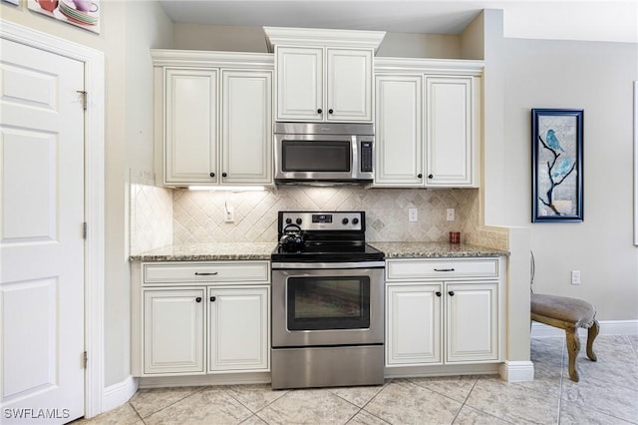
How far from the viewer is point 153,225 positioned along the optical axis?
2230mm

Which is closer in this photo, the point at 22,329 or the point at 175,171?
the point at 22,329

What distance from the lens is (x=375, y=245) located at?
2.46m

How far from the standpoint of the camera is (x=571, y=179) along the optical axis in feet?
9.27

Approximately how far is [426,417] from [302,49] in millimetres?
2558

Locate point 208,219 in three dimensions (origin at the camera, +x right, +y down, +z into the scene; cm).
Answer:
(-96, 6, 261)

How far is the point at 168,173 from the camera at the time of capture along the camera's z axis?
226 cm

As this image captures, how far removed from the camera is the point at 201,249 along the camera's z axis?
220 centimetres

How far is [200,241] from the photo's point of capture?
2.60 meters

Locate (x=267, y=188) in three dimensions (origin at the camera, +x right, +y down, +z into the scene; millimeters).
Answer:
(-443, -211, 2600)

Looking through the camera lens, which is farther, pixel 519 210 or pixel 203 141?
pixel 519 210

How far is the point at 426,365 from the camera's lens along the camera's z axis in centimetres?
216

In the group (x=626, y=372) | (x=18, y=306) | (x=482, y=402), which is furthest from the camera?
(x=626, y=372)

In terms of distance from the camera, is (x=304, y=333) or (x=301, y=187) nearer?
(x=304, y=333)

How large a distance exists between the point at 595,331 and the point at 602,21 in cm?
259

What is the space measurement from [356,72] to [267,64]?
67cm

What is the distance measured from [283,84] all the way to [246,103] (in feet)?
1.05

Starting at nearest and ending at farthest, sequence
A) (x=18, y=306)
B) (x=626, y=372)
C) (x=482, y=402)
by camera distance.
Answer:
(x=18, y=306)
(x=482, y=402)
(x=626, y=372)

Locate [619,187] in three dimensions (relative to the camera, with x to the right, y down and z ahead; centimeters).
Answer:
(289, -24, 289)

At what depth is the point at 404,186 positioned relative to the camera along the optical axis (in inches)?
95.7

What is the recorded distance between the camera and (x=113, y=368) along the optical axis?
1855 mm

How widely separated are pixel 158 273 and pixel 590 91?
160 inches

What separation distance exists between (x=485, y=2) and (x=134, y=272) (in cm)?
325
